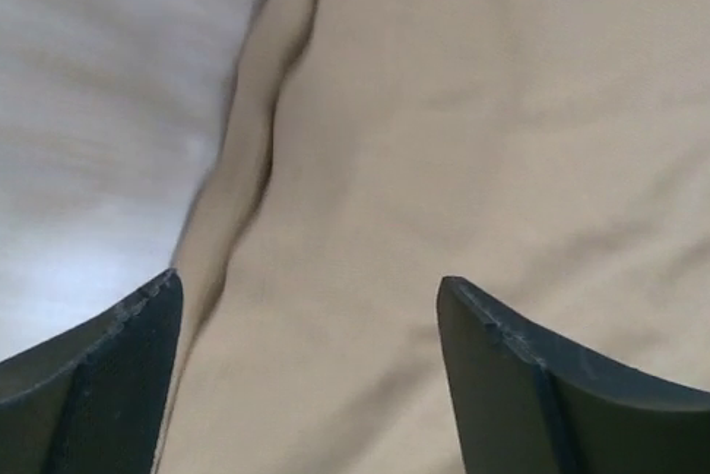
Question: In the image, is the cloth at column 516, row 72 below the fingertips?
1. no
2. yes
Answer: 1.

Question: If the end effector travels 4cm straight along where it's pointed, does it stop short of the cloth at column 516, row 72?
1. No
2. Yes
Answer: 2.

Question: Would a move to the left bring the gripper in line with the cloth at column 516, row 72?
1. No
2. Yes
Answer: 1.

